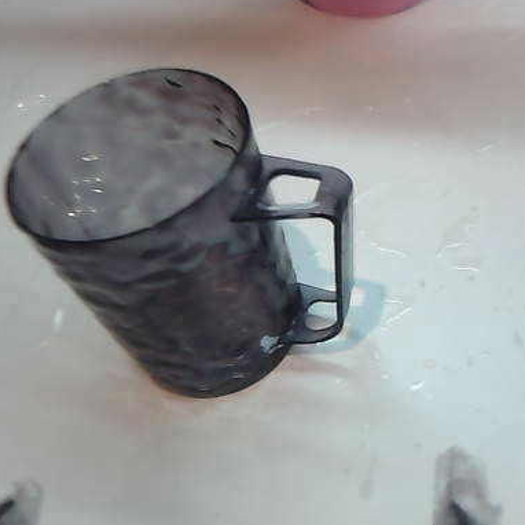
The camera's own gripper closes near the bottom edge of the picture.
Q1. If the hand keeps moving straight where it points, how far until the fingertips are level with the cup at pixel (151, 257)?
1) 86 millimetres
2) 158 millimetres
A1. 1

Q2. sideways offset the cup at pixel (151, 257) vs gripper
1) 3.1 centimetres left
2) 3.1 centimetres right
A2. 1

